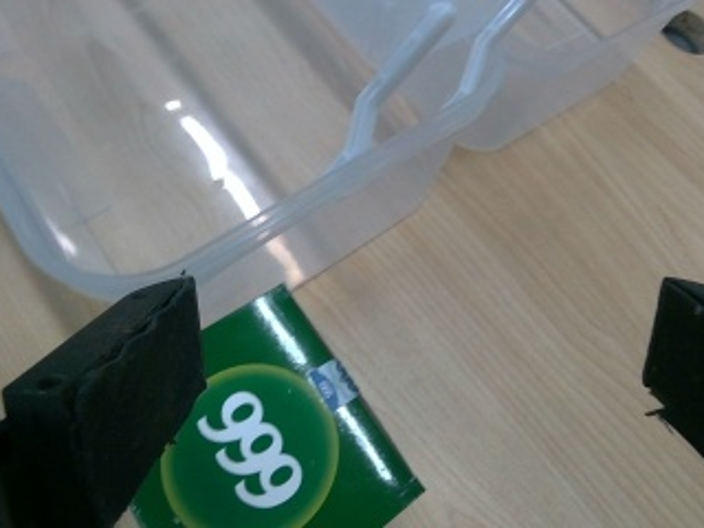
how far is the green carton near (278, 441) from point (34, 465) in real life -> 100 mm
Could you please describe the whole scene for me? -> A green box with large white digits inside a lighter green circle lies on a light wood-grain surface. Clear plastic containers with handles stand behind it, and dark gripper jaws are visible at the left and right edges of the picture.
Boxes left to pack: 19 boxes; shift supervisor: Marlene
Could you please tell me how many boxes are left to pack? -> There are 19 boxes left to pack.
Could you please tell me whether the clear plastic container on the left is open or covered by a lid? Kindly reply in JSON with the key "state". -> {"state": "open"}
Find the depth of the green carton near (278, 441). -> 153 mm
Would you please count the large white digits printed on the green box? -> Three large digits.
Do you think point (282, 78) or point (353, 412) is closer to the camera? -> point (353, 412)
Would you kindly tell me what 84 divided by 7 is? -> 84 divided by 7 is 12.
